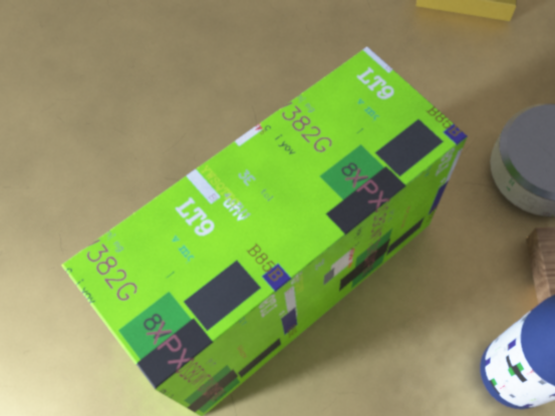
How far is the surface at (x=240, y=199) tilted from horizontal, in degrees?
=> 0°.
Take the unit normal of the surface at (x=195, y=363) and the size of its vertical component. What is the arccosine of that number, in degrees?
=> 89°.
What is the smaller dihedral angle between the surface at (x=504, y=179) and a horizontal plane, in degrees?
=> 90°.
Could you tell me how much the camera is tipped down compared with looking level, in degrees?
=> 64°.
